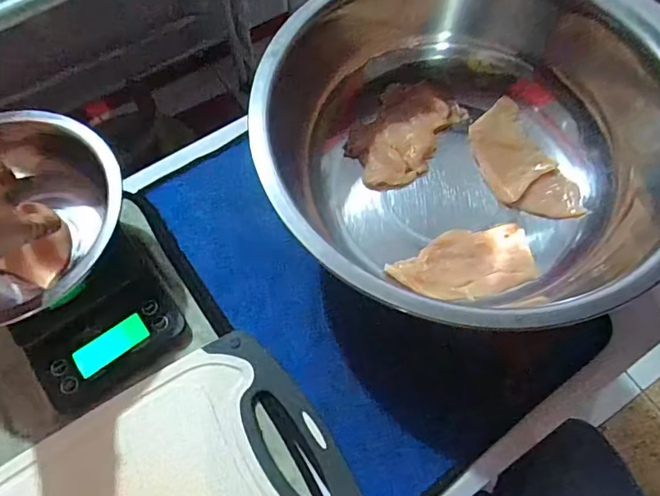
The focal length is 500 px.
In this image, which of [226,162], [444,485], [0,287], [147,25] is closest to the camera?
[444,485]

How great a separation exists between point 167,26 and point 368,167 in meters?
0.819

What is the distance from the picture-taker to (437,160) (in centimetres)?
53.3

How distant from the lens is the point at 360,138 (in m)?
0.538

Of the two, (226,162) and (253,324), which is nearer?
(253,324)

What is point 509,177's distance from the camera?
510mm

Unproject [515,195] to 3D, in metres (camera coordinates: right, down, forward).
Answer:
(0.186, -0.052, 0.506)

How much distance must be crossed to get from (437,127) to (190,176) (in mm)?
270

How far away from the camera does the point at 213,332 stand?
0.463 meters

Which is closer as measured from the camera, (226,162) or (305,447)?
(305,447)

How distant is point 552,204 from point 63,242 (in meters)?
0.472

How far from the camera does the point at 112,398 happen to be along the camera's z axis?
0.435 m

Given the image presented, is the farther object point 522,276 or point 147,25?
point 147,25

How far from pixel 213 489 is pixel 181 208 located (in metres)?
0.266

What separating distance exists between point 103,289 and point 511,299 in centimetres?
37.5

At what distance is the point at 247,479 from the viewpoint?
1.330 ft

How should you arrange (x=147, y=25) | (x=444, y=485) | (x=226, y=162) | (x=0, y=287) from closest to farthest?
(x=444, y=485), (x=0, y=287), (x=226, y=162), (x=147, y=25)

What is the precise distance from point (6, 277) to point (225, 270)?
7.63 inches

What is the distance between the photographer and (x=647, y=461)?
870 millimetres

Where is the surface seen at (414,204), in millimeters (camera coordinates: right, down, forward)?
(87, -44, 515)

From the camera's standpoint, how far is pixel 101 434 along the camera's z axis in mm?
420

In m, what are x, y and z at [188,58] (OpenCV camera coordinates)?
(-0.326, -0.435, 1.158)

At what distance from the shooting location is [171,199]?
1.704 ft
